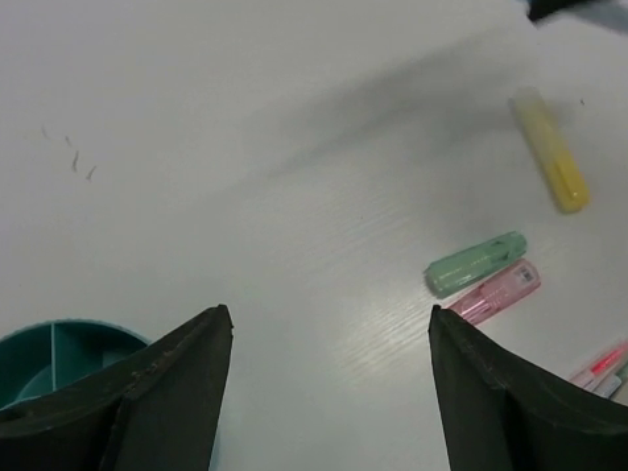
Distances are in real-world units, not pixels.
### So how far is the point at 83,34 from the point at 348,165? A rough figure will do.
267 millimeters.

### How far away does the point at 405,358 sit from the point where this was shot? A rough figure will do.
379 millimeters.

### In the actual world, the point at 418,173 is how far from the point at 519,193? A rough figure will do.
86 millimeters.

